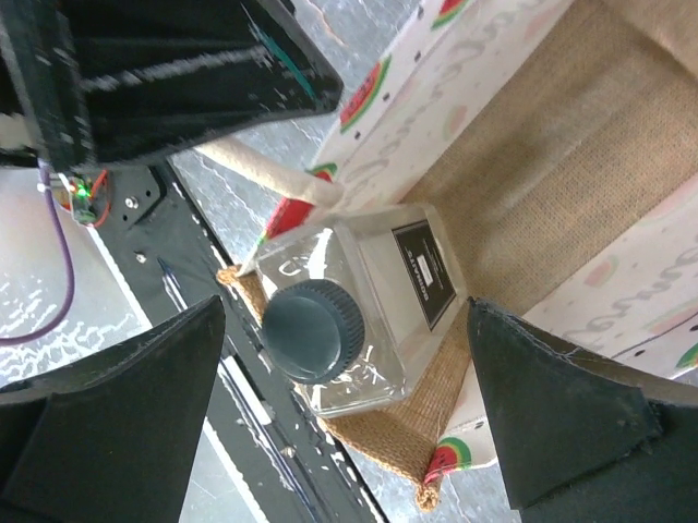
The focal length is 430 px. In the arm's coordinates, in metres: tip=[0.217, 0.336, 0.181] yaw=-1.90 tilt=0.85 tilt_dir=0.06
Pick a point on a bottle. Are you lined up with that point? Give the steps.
Bottle: at (364, 288)
Spot straight below the gripper: (343, 310)
Error right in the picture ≈ 0.006 m
Error up in the picture ≈ 0.008 m
Picture right, in the arm's axes = (cos(yaw), sin(yaw)) = (cos(-1.90), sin(-1.90)) = (-0.323, -0.946)
Picture up, in the arm's axes = (-sin(yaw), cos(yaw)) = (0.946, -0.323)
Move = error right × picture right + error up × picture up = 0.006 × (-0.323, -0.946) + 0.008 × (0.946, -0.323) = (0.006, -0.008) m
New position = tip + move = (0.217, 0.336) + (0.006, -0.008) = (0.223, 0.328) m
Length of the move = √(0.006² + (-0.008)²) = 0.010 m
Lined up (within 0.02 m)? 0.010 < 0.02, so yes
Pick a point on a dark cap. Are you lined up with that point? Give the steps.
Dark cap: at (313, 329)
Spot straight below the gripper: (343, 310)
Error right in the picture ≈ -0.006 m
Error up in the picture ≈ -0.004 m
Picture right, in the arm's axes = (cos(yaw), sin(yaw)) = (cos(-1.90), sin(-1.90)) = (-0.323, -0.946)
Picture up, in the arm's axes = (-sin(yaw), cos(yaw)) = (0.946, -0.323)
Move = error right × picture right + error up × picture up = -0.006 × (-0.323, -0.946) + (-0.004) × (0.946, -0.323) = (-0.002, 0.007) m
New position = tip + move = (0.217, 0.336) + (-0.002, 0.007) = (0.215, 0.343) m
Length of the move = √((-0.002)² + 0.007²) = 0.007 m
Lined up (within 0.02 m)? 0.007 < 0.02, so yes
